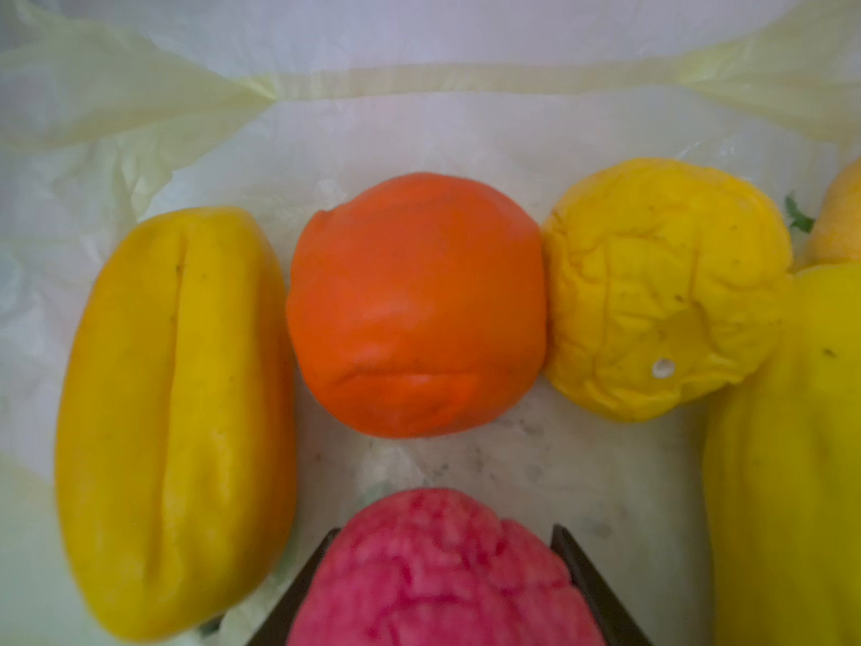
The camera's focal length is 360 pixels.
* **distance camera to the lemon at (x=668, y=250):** 0.082 metres
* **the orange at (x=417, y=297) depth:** 0.082 metres
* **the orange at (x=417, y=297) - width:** 0.067 metres
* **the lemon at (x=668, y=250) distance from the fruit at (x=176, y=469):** 0.125 metres
